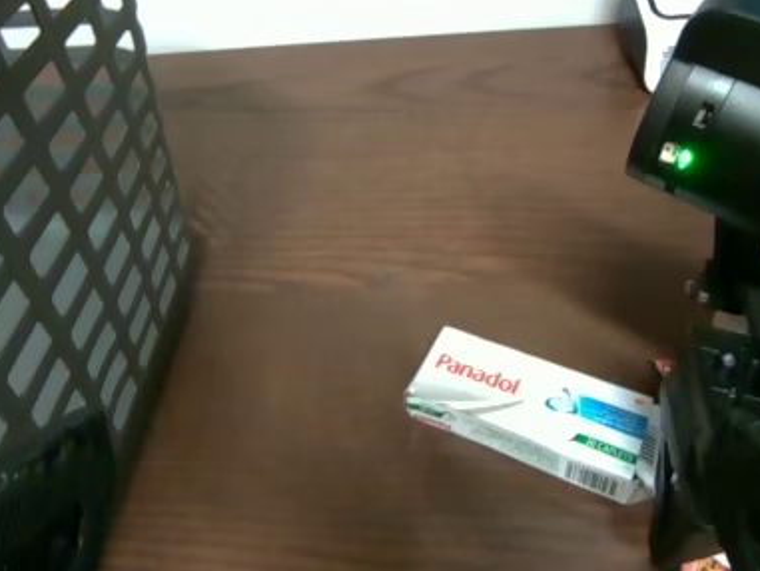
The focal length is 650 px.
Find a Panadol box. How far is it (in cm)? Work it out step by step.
Position in the image: (559, 420)
Opposite edges: (522, 460), (559, 367)
Apparent span = √((559 − 522)² + (460 − 367)²) = 100 px
True span ≈ 5.2 cm
Depth = focal length × true span / apparent span = 650 × 5.2 / 100 = 33.8 cm
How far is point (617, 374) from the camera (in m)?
0.375
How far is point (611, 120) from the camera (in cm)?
55.7
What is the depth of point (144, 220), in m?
0.331
